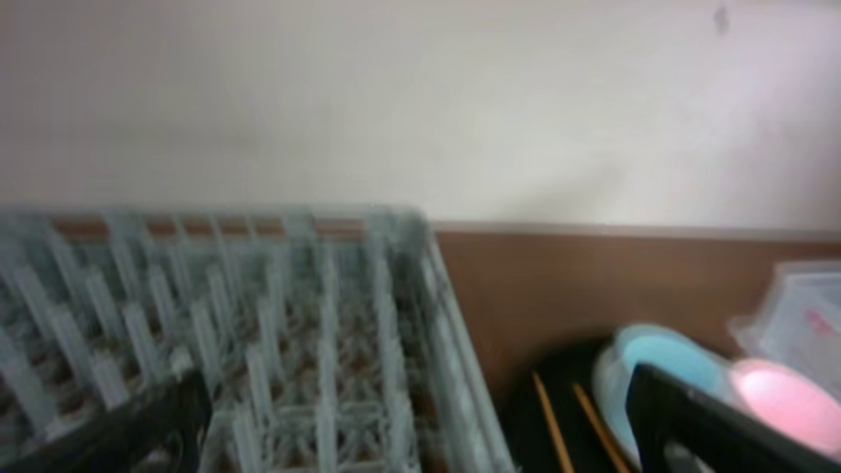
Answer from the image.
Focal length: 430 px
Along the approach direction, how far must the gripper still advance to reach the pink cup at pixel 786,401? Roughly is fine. 7 in
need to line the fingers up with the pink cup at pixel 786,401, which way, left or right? right
